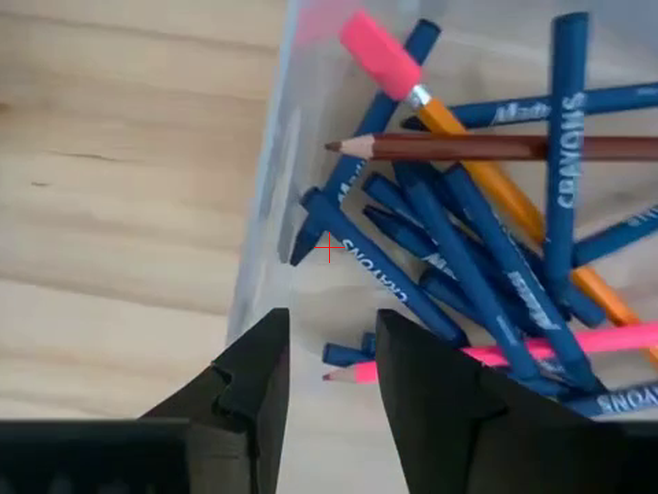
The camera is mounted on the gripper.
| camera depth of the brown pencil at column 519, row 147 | 132mm. |
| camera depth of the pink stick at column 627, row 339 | 155mm. |
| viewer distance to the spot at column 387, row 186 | 152mm. |
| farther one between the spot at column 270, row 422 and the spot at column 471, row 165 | The spot at column 471, row 165. |
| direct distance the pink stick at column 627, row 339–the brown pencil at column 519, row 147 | 78mm. |
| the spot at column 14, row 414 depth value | 185mm. |
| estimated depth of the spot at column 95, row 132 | 154mm. |
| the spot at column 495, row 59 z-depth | 150mm. |
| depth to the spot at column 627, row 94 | 143mm. |
